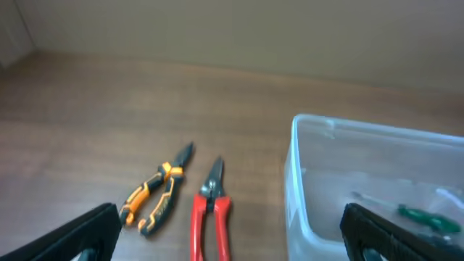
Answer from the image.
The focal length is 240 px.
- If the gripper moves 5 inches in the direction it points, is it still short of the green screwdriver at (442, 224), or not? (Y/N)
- Y.
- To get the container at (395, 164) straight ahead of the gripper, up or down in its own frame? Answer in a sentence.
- Go down.
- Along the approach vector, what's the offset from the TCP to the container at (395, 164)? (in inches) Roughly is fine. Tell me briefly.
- 9 inches in the pointing direction.
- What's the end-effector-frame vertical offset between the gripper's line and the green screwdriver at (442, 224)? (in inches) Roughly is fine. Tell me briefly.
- Should be 7 inches down.
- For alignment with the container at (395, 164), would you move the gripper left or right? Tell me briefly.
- Right, as far as I can tell.
